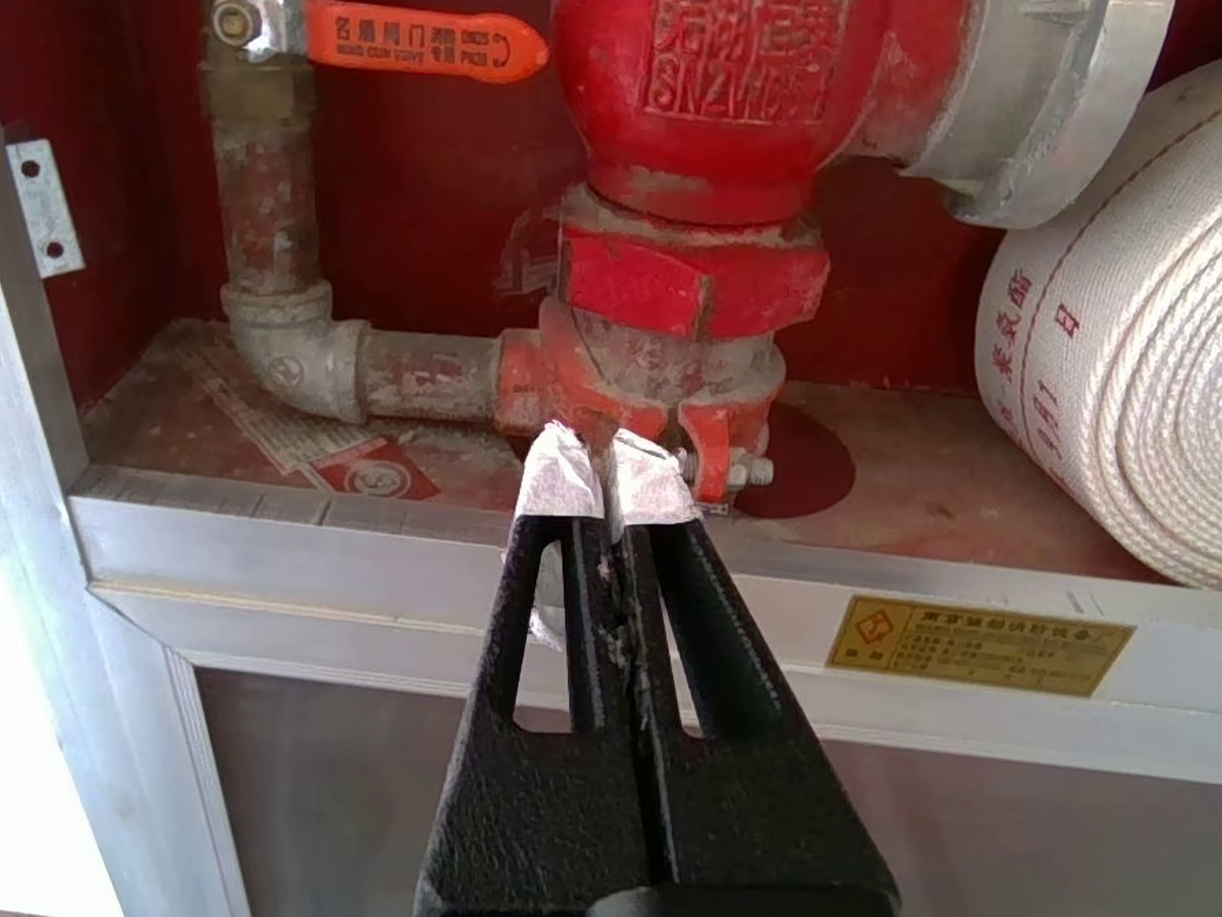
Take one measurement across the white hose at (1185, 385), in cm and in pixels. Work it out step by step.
Physical size ≈ 17.4 cm
Opposite edges: (1185, 77), (1185, 582)
Size in the image = 582 − 77 = 505 px
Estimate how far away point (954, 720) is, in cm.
31.7
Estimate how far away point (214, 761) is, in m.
0.373
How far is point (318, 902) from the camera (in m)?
0.436
